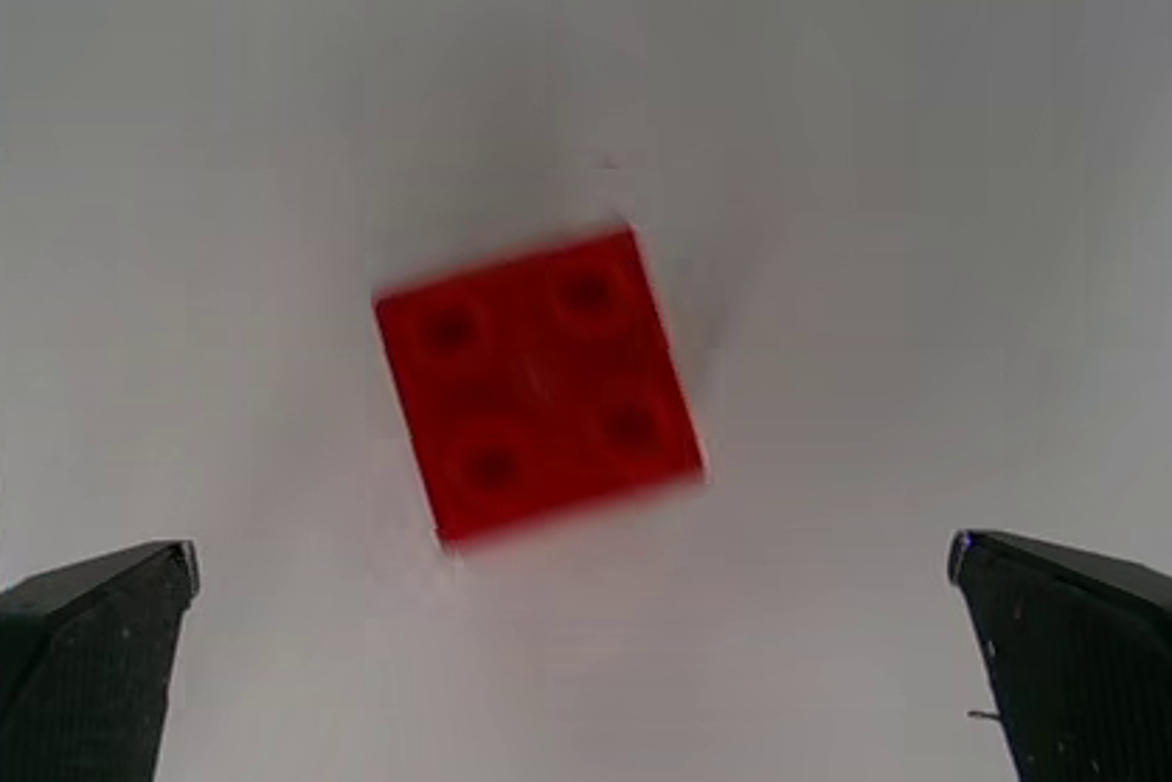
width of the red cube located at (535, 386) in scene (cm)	3.1
